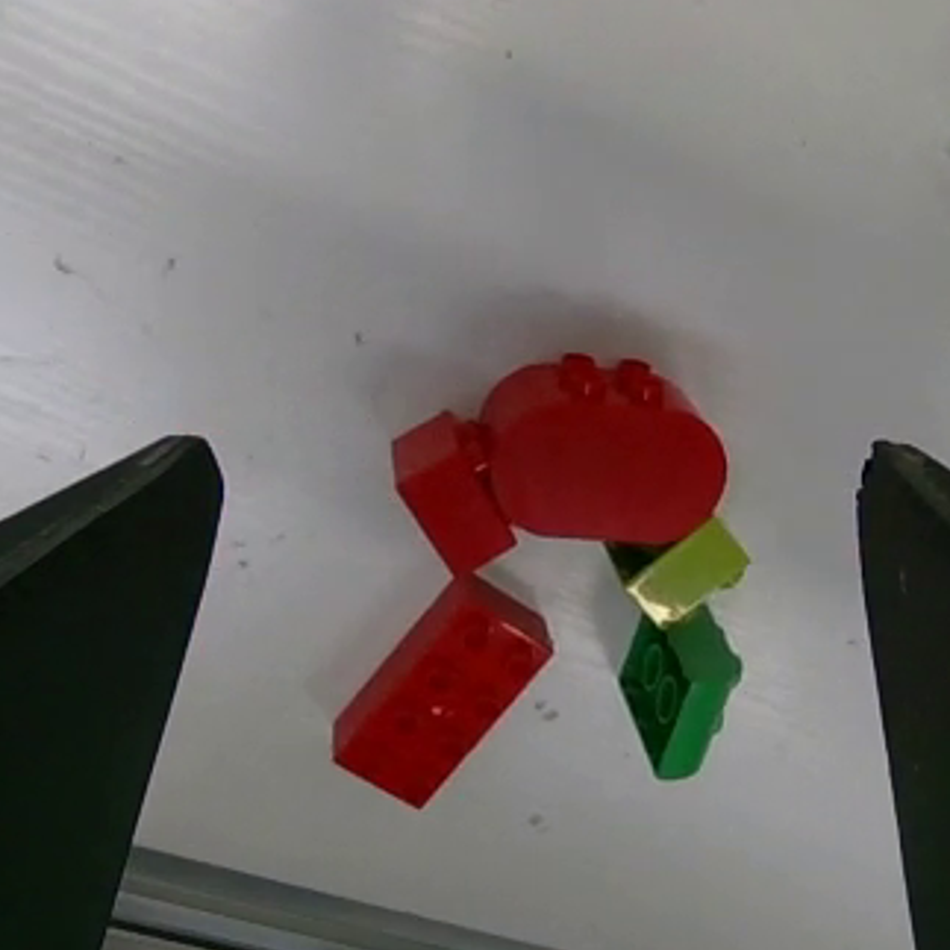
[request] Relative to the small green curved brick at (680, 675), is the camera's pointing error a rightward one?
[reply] No.
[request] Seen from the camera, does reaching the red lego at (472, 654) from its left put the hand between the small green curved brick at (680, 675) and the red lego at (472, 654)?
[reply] No.
